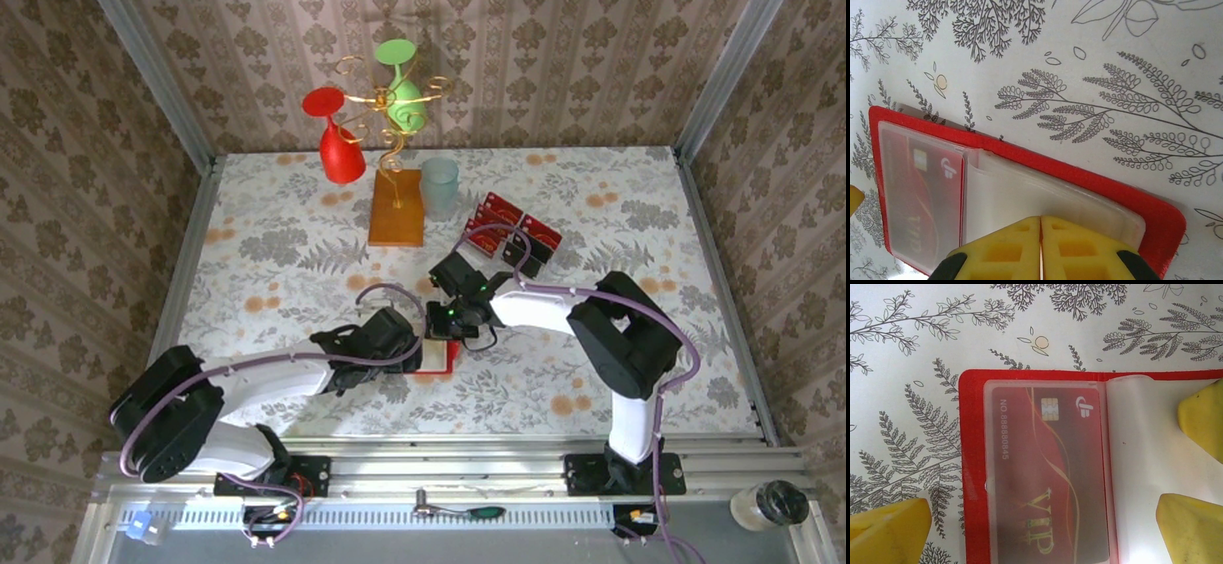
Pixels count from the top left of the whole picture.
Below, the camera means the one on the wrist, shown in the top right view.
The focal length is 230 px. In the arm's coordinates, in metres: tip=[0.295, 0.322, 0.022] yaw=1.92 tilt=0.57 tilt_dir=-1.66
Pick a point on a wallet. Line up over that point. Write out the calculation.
Wallet: pixel (1025, 159)
Going straight down, the gripper lands at: (1050, 216)
Offset right in the image ≈ -0.010 m
Offset up in the image ≈ 0.026 m
Image right, in the arm's axes = (cos(yaw), sin(yaw)) = (cos(1.92), sin(1.92)) = (-0.342, 0.940)
Image up, in the arm's axes = (-sin(yaw), cos(yaw)) = (-0.940, -0.342)
Move = offset right · image right + offset up · image up = -0.010 · (-0.342, 0.940) + 0.026 · (-0.940, -0.342) = (-0.021, -0.018) m
New position = tip + move = (0.295, 0.322) + (-0.021, -0.018) = (0.274, 0.304) m
Length of the move = √((-0.021)² + (-0.018)²) = 0.028 m
Lined up before the move (within 0.02 m)? 0.028 ≥ 0.02, so no
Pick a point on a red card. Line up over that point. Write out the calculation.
Red card: pixel (923, 193)
Going straight down, the gripper lands at: (1050, 216)
Offset right in the image ≈ -0.071 m
Offset up in the image ≈ 0.001 m
Image right, in the arm's axes = (cos(yaw), sin(yaw)) = (cos(1.92), sin(1.92)) = (-0.342, 0.940)
Image up, in the arm's axes = (-sin(yaw), cos(yaw)) = (-0.940, -0.342)
Move = offset right · image right + offset up · image up = -0.071 · (-0.342, 0.940) + 0.001 · (-0.940, -0.342) = (0.023, -0.067) m
New position = tip + move = (0.295, 0.322) + (0.023, -0.067) = (0.318, 0.255) m
Length of the move = √(0.023² + (-0.067)²) = 0.071 m
Lined up before the move (within 0.02 m)? 0.071 ≥ 0.02, so no
